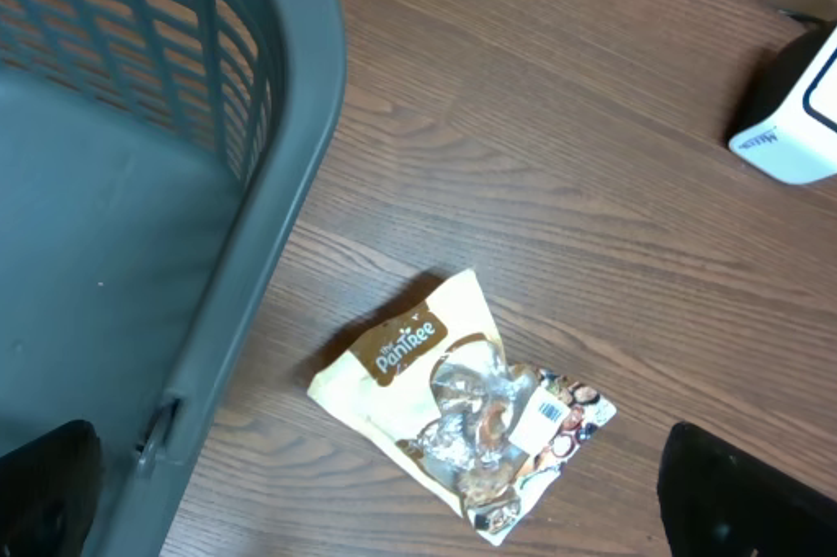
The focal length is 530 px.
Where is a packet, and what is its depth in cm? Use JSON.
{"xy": [478, 420], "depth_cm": 41.6}
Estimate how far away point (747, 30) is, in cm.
51.6
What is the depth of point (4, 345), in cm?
38.2
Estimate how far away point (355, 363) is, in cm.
41.0
